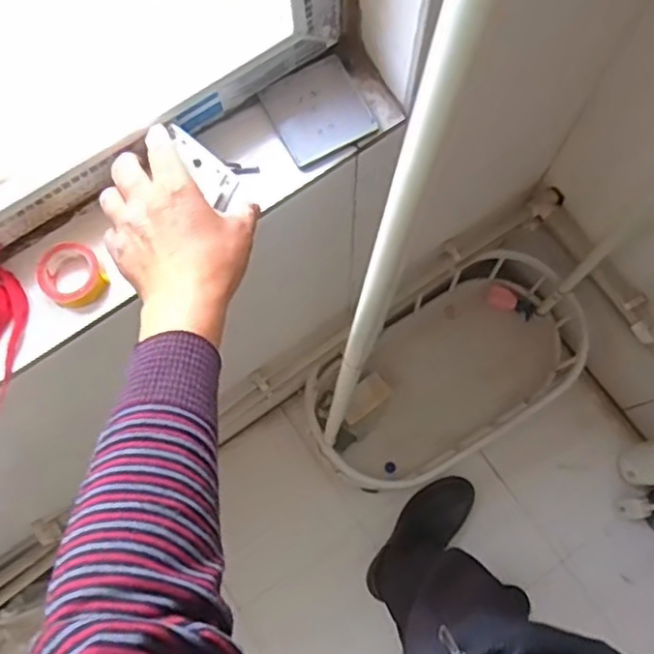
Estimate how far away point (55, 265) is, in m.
0.575
